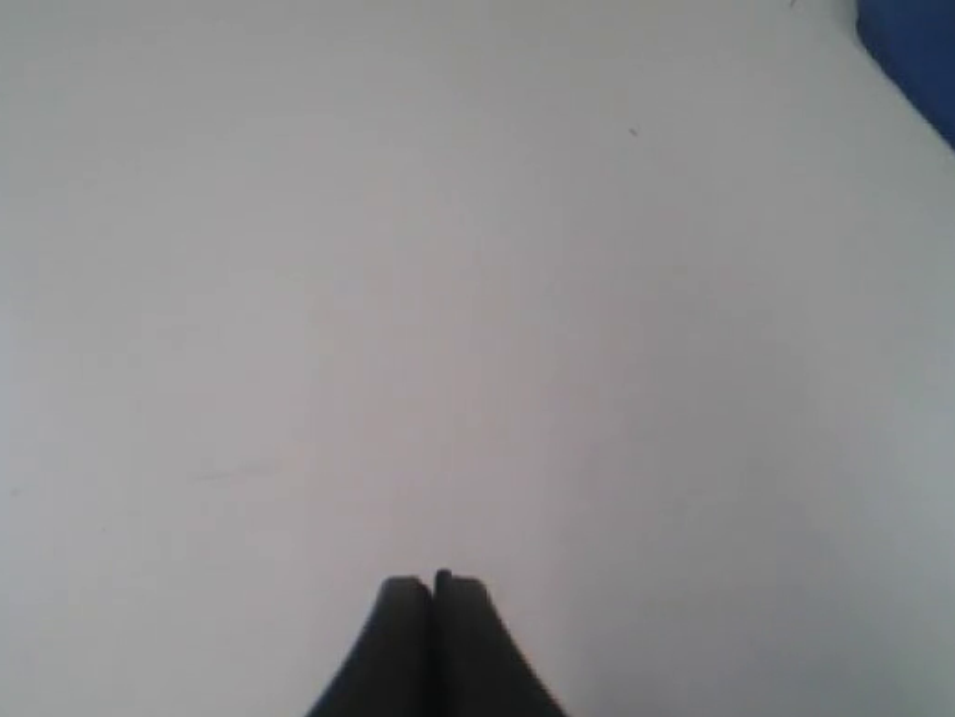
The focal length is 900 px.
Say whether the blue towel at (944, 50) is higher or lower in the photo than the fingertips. higher
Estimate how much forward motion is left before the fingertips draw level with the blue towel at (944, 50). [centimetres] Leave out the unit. 32.4
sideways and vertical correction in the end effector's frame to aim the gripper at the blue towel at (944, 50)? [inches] right: 8.9, then up: 3.0
